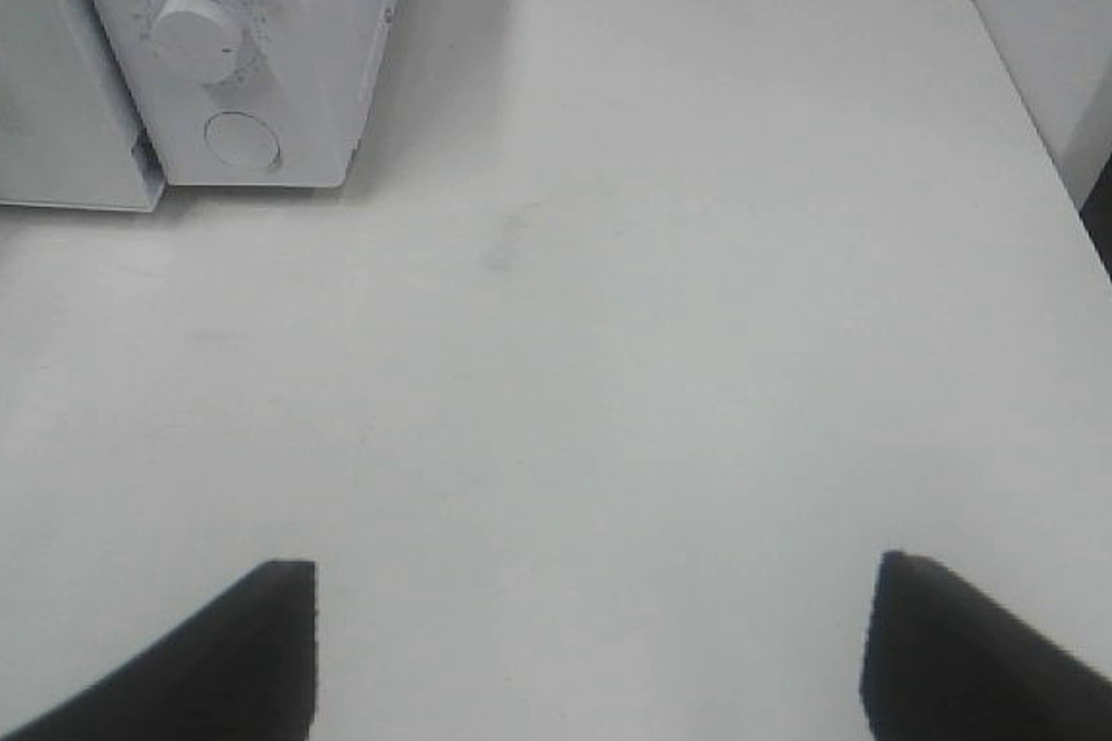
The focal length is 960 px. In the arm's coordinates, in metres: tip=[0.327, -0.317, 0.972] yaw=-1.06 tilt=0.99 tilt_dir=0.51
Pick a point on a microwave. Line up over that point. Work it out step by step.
Microwave: pixel (267, 66)
Spot straight below the gripper: below the image
Error right in the image ≈ -0.145 m
Error up in the image ≈ 0.339 m
Image right, in the arm's axes = (cos(yaw), sin(yaw)) = (cos(-1.06), sin(-1.06)) = (0.489, -0.872)
Image up, in the arm's axes = (-sin(yaw), cos(yaw)) = (0.872, 0.489)
Move = error right × image right + error up × image up = -0.145 × (0.489, -0.872) + 0.339 × (0.872, 0.489) = (0.225, 0.292) m
Goal = tip + move = (0.327, -0.317) + (0.225, 0.292) = (0.552, -0.025) m
Length of the move = √(0.225² + 0.292²) = 0.369 m
Lined up before moving (within 0.02 m)? 0.369 ≥ 0.02, so no
